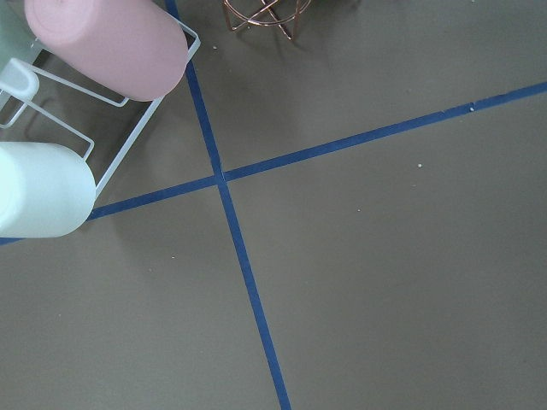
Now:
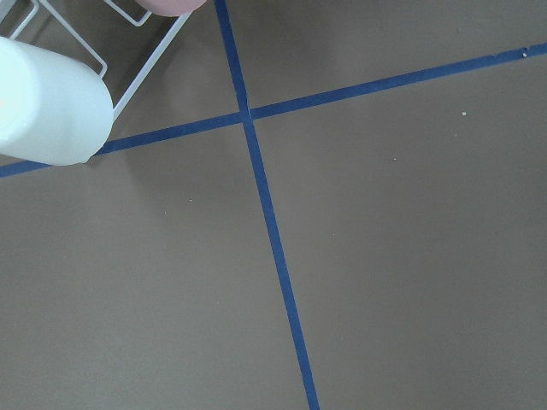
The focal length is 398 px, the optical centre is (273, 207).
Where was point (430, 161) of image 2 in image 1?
[392, 210]
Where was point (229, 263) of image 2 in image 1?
[210, 314]
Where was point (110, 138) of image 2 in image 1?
[98, 205]
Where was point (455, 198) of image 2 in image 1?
[419, 243]
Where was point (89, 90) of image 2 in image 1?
[72, 174]
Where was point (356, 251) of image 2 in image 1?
[329, 297]
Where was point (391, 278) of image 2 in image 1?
[364, 322]
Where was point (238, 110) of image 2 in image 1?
[212, 174]
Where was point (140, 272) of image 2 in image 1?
[129, 326]
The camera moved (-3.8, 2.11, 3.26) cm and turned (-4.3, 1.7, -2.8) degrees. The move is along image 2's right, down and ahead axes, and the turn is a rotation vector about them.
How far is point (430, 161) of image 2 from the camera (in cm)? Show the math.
In image 1: (392, 210)
Lens distortion: small
Corrected for the turn = (392, 210) rotated by (4.3, -1.7, 2.8) degrees = (380, 186)
Parallax in x = 380 - 430 = -50 px
Pixels from centre = 380 - 273 = 107 px
Depth = (focal length * move right - pixels from centre * move ahead) / parallax = (398 * (-3.8) - 107 * 3.26) / (-50) = (-1512.4 - 348.82) / (-50) = -1861.22 / (-50) = 37.2 cm
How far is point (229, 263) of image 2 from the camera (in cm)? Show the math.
In image 1: (210, 314)
Lens distortion: small
Corrected for the turn = (210, 314) rotated by (4.3, -1.7, 2.8) degrees = (195, 280)
Parallax in x = 195 - 229 = -34 px
Pixels from centre = 195 - 273 = -78 px
Depth = (focal length * move right - pixels from centre * move ahead) / parallax = (398 * (-3.8) - (-78) * 3.26) / (-34) = (-1512.4 - (-254.28)) / (-34) = -1258.12 / (-34) = 37.0 cm
